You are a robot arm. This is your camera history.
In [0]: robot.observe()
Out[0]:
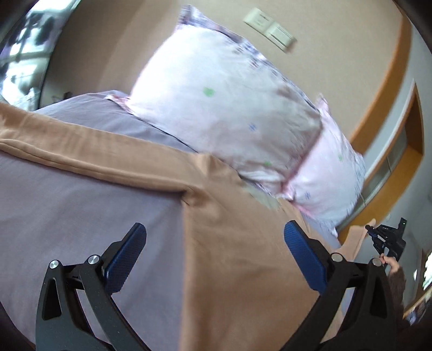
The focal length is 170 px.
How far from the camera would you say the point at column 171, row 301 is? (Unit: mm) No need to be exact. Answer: 124 mm.
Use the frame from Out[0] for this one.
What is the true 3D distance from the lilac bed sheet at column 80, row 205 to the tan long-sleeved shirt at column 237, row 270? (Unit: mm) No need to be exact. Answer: 211 mm.
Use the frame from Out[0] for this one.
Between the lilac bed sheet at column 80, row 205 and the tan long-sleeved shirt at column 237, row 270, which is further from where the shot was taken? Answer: The tan long-sleeved shirt.
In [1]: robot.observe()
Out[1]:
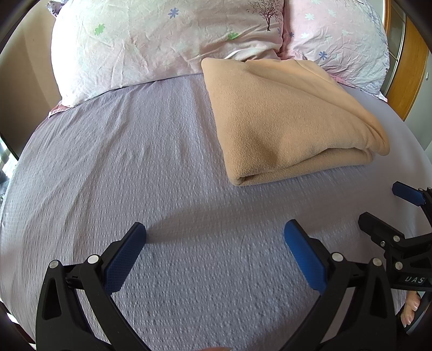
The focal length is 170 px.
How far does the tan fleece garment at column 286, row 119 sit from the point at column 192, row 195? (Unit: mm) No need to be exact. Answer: 96 mm.
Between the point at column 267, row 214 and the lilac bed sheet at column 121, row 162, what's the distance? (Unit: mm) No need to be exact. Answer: 149 mm.
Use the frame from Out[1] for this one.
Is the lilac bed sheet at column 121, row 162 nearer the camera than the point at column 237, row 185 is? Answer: No.
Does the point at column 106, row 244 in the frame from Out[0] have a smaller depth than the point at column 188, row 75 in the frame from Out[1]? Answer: Yes.
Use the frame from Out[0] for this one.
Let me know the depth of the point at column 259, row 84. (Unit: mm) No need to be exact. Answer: 368 mm.
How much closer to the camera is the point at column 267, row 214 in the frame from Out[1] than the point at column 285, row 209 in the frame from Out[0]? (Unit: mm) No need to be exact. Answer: 360 mm.
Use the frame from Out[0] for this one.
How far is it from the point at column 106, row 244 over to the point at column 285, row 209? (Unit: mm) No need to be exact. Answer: 483 mm.
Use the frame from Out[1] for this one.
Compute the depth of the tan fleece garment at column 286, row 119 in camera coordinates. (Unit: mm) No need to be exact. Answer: 116 mm.
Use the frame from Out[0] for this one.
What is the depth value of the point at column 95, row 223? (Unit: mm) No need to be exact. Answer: 136 mm.
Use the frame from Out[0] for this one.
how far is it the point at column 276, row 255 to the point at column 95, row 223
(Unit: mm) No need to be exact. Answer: 297 mm.
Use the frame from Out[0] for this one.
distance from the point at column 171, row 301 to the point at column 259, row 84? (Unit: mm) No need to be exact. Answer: 456 mm.
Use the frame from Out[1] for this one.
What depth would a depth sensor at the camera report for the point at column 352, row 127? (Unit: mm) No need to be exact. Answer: 110 mm.
